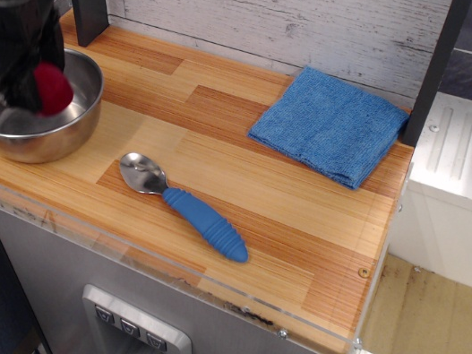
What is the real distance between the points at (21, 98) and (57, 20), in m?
0.070
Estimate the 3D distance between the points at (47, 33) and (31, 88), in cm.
5.2
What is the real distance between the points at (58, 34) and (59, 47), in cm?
1.3
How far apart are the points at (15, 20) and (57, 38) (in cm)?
6.5
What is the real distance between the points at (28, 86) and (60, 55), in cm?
6.1
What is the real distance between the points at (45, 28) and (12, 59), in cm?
5.6
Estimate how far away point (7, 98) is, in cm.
40.5
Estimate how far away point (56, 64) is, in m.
0.472
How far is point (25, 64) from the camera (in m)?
0.422
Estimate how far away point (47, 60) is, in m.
0.471
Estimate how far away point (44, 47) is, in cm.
45.8
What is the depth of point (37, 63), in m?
0.478
